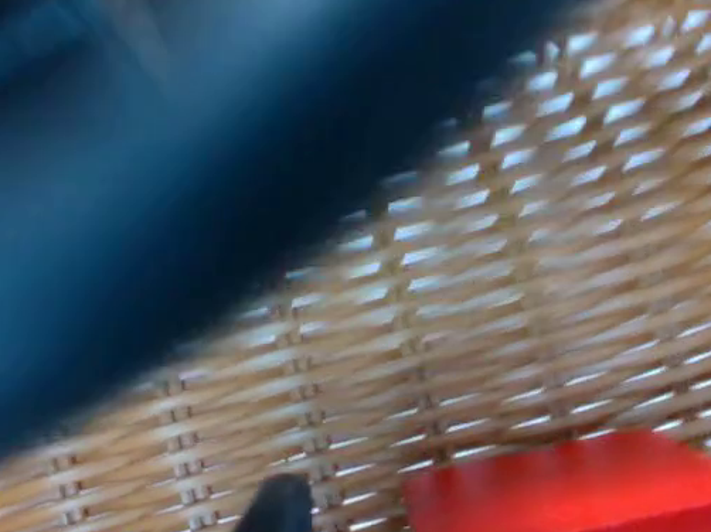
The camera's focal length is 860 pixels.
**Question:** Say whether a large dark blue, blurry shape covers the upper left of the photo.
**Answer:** Yes, it does.

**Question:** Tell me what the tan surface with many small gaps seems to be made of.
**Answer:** It seems to be made of woven wicker or rattan.

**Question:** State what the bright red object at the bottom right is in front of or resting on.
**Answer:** The red object is on or in front of a tan woven surface.

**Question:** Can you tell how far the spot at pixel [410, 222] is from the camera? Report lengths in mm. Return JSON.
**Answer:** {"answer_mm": 213}

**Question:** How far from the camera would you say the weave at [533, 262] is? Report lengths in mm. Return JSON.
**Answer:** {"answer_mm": 210}

